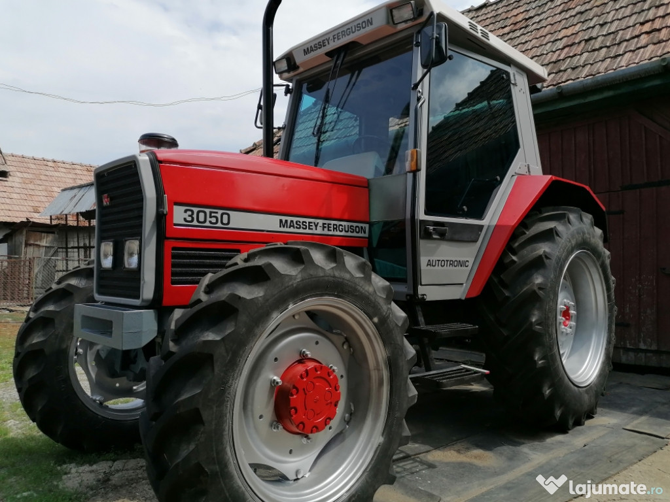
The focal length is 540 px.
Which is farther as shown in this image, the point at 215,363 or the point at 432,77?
the point at 432,77

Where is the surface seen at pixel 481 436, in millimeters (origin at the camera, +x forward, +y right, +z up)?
(3492, 956, -1207)

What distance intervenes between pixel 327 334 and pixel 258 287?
568 millimetres

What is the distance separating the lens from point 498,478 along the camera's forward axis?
111 inches

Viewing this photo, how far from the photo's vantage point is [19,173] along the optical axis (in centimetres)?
1941

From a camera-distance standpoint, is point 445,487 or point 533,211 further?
point 533,211

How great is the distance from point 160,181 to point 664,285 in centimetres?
485

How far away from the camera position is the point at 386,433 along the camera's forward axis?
2.43 metres

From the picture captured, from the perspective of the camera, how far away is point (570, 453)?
316 cm

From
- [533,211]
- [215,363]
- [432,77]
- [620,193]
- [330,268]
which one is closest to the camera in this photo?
[215,363]

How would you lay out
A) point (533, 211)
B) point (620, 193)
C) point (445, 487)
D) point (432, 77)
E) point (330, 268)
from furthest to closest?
point (620, 193) > point (533, 211) > point (432, 77) > point (445, 487) > point (330, 268)

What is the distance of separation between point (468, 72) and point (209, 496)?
2919 mm

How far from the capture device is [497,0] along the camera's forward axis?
8461 millimetres

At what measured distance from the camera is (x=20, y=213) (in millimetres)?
17469

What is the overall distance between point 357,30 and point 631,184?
12.0ft

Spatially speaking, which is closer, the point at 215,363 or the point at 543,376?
the point at 215,363

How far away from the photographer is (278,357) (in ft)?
7.48

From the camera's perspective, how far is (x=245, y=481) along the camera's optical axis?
1989 millimetres

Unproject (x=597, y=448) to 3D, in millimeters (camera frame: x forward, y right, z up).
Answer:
(3240, 1582, -1191)

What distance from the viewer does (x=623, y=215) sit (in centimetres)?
544

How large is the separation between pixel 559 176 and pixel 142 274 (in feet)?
16.6

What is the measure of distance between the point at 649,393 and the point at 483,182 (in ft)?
8.16

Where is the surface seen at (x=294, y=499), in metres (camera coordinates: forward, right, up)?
(2.18, -0.16, -1.01)
